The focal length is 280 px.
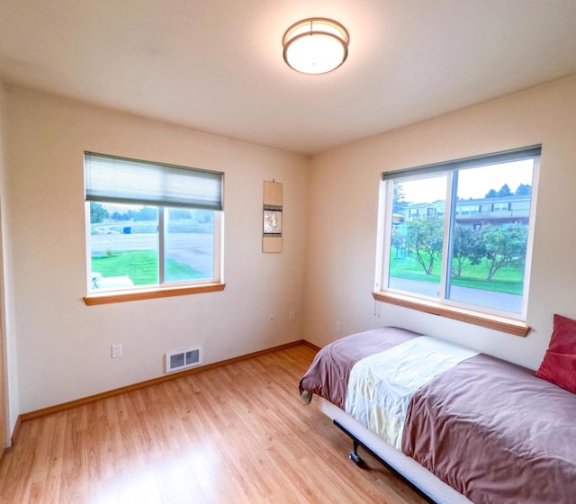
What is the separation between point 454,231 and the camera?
2350 millimetres

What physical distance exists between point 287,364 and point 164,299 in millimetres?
1511

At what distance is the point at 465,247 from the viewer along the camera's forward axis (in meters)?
2.28

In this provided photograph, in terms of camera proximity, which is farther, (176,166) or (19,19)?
(176,166)

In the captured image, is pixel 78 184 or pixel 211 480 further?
pixel 78 184

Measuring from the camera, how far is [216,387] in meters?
2.62

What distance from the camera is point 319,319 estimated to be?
11.4 feet

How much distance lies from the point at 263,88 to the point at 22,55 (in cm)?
138

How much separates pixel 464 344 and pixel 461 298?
364 millimetres

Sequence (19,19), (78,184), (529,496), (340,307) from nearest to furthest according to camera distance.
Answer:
(529,496) < (19,19) < (78,184) < (340,307)

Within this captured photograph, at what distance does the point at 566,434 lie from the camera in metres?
1.20

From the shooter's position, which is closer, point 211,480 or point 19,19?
point 19,19

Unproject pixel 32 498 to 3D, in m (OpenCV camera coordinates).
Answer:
(-1.37, 1.32, 1.49)

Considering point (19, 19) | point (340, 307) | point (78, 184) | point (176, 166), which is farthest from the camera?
point (340, 307)

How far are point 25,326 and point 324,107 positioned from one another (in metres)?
2.79

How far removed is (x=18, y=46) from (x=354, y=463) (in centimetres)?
311

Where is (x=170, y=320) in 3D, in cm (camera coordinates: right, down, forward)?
(-114, 67, 269)

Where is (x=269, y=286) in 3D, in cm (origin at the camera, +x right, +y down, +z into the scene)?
(-22, 42, 336)

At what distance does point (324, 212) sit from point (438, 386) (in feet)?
7.32

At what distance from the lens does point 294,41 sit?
133 centimetres

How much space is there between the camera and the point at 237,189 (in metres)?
3.01

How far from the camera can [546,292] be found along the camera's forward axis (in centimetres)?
179

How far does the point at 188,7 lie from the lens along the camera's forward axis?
1.23 metres
